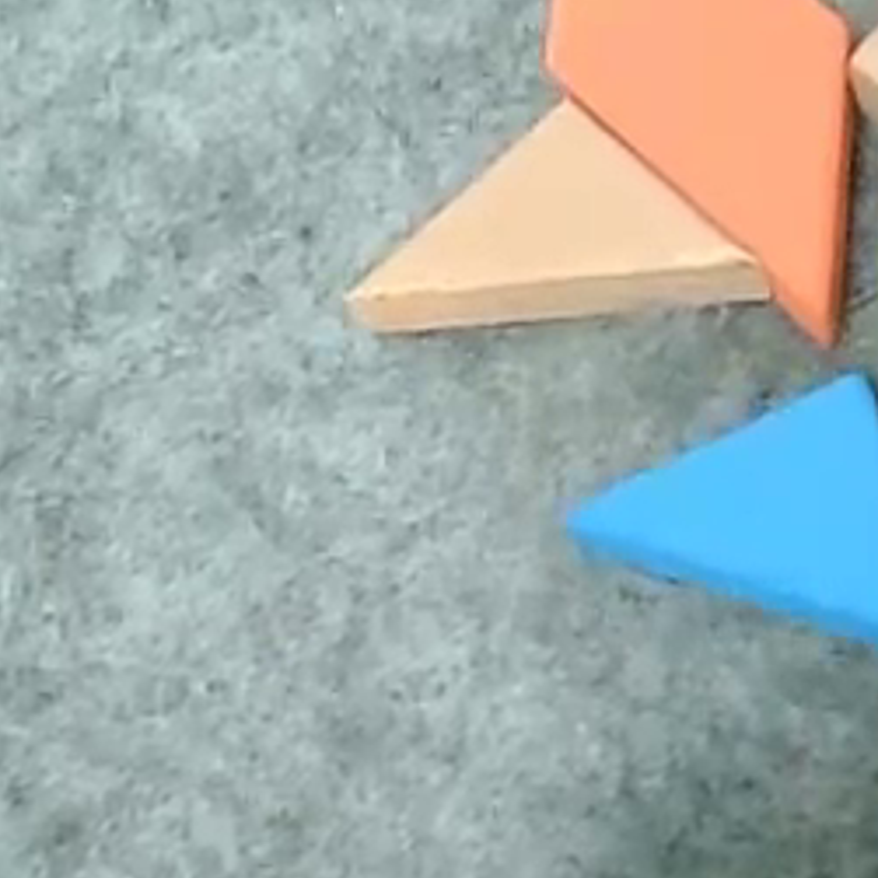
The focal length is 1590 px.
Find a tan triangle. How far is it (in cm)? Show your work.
Position in the image: (568, 229)
Opposite edges: (541, 122), (560, 317)
Size in pixels = sqrt((560 - 541)^2 + (317 - 122)^2) = 196 px
Real size: about 2.1 cm
Depth = focal length * real size / size in pixels = 1590 * 2.1 / 196 = 17.0 cm
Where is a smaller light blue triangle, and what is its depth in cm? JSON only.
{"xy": [792, 515], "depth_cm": 14.5}
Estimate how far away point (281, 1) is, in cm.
18.6
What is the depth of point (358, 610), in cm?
16.3
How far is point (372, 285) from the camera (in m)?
0.166
